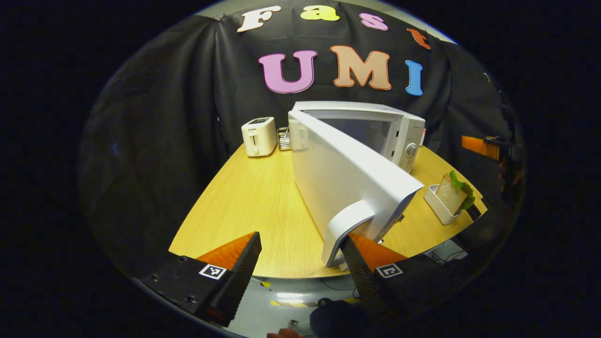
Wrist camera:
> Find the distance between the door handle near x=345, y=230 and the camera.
About 11.6 cm from the camera.
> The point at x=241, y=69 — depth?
Estimated at 57.8 cm.
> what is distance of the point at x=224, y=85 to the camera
Estimated at 62.0 cm.
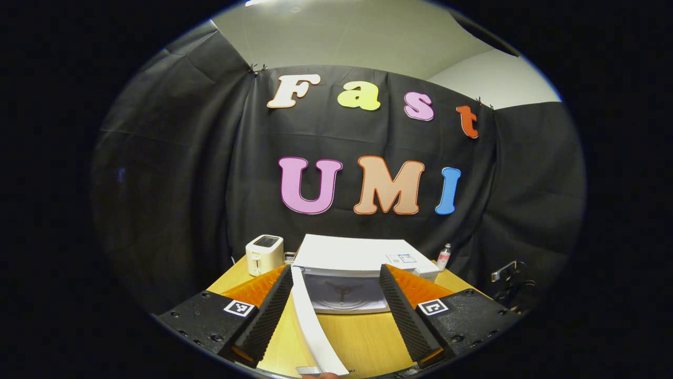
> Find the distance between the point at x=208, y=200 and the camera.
About 64.2 cm from the camera.
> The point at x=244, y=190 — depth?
Estimated at 77.1 cm.
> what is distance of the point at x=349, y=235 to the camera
Estimated at 80.2 cm.
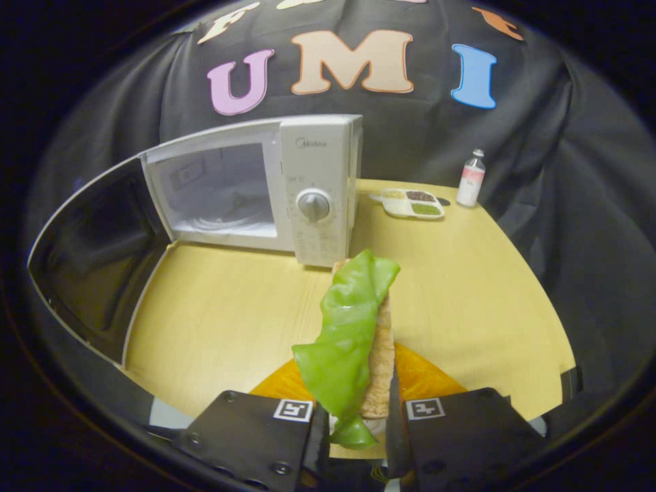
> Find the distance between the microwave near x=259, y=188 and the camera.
About 35.7 cm from the camera.
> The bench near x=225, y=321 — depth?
Estimated at 30.2 cm.
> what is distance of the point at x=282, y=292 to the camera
Estimated at 34.8 cm.
